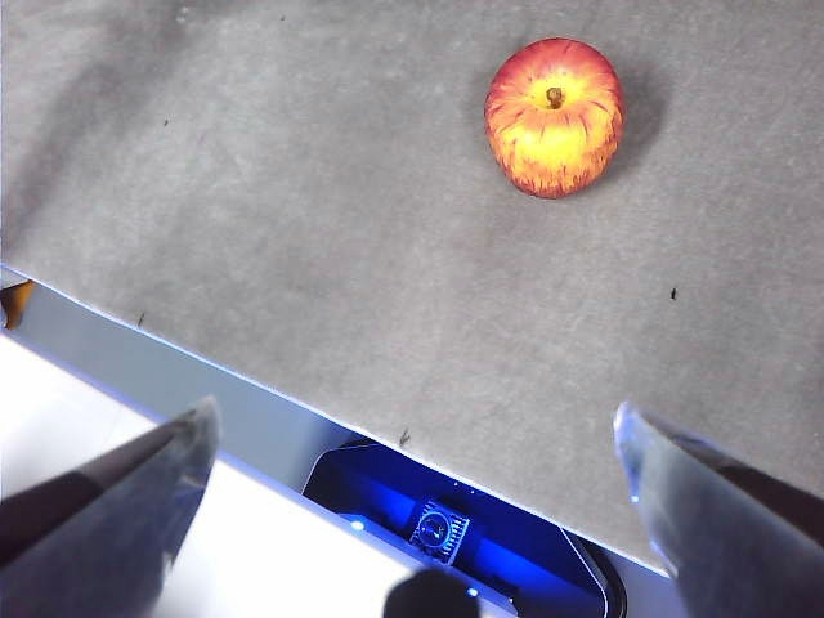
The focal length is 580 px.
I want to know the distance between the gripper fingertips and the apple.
Around 201 mm.
